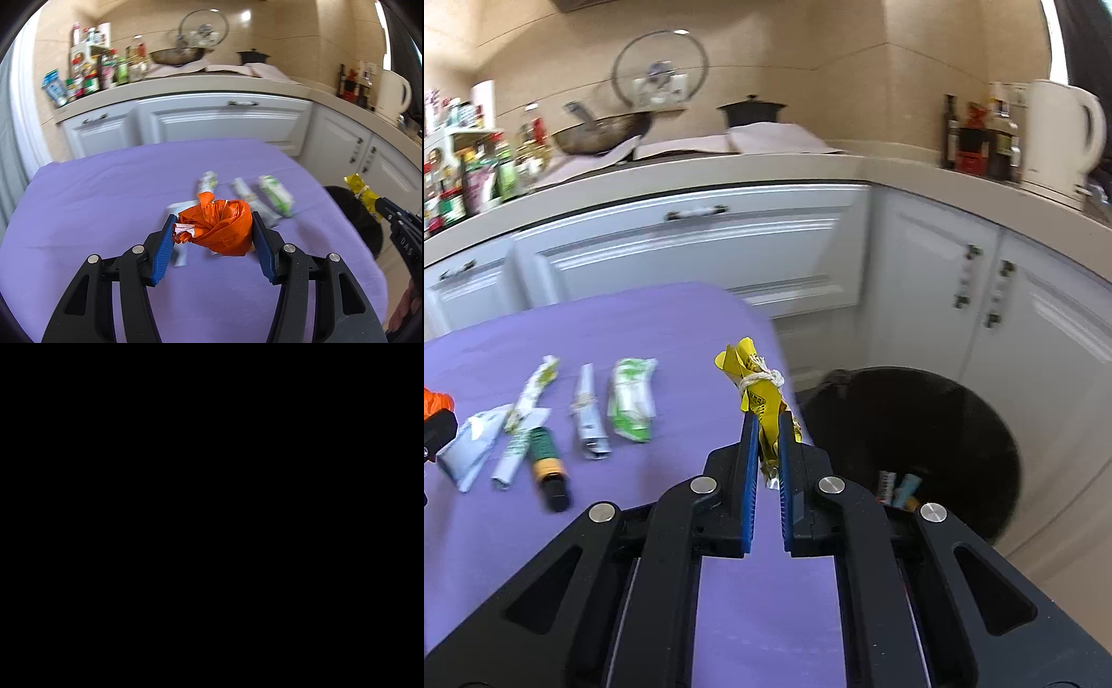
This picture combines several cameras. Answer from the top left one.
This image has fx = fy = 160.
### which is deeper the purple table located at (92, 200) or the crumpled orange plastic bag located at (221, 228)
the purple table

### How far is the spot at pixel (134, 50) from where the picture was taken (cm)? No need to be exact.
56 cm

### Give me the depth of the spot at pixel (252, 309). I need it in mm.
125 mm

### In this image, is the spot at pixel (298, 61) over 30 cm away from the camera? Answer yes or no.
yes

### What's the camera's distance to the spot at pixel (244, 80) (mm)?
543 mm

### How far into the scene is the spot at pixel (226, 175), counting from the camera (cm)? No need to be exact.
31 cm

